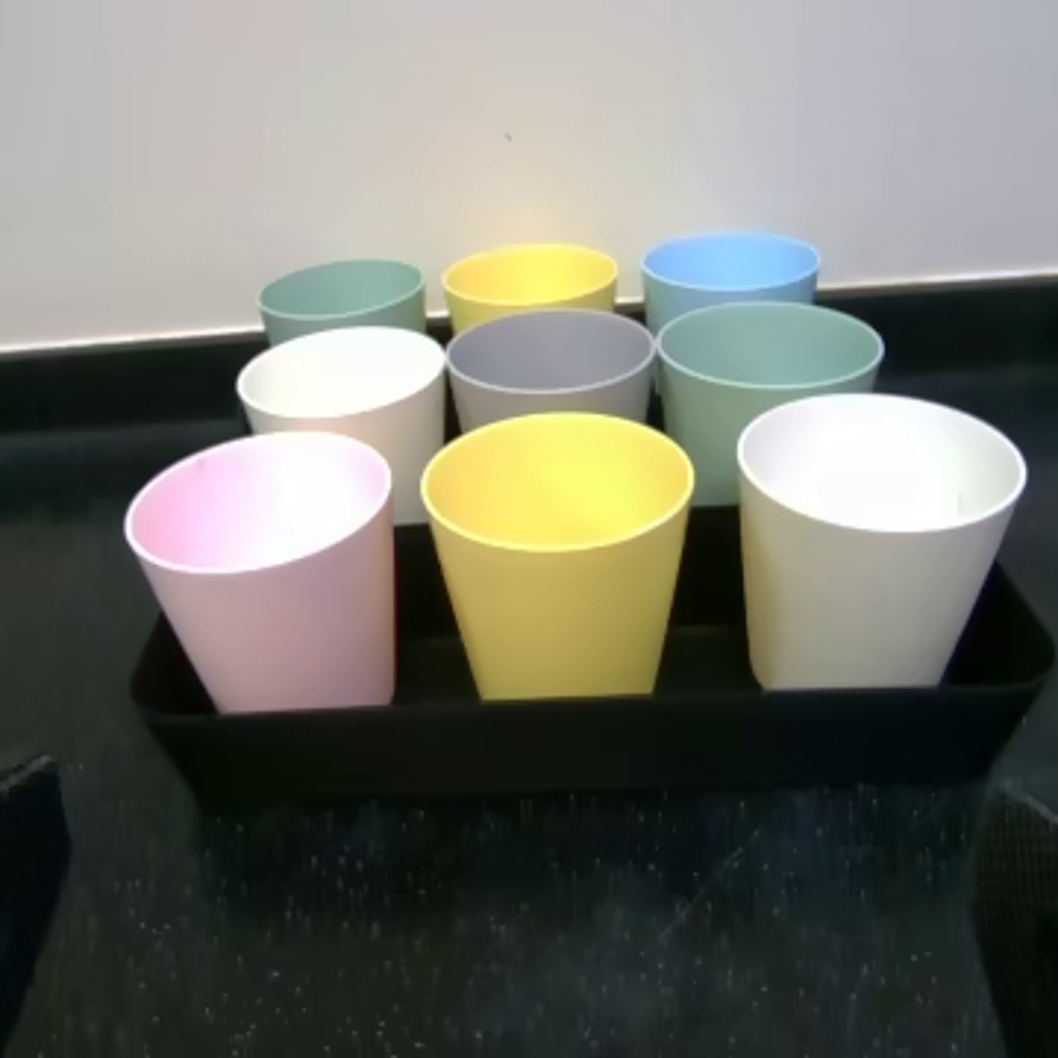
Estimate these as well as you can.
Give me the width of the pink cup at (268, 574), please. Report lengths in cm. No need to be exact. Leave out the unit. 7
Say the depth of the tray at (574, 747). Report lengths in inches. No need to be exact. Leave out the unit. 11
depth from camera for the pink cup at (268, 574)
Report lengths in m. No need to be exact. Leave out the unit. 0.24
